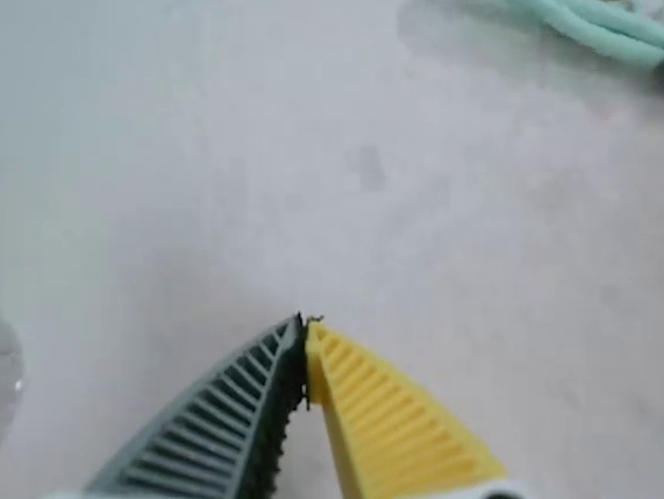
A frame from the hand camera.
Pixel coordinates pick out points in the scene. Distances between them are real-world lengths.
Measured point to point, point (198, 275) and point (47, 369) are 7.1 cm apart.
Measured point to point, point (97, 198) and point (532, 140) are 17.5 cm apart.
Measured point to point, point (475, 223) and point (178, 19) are 17.1 cm apart.
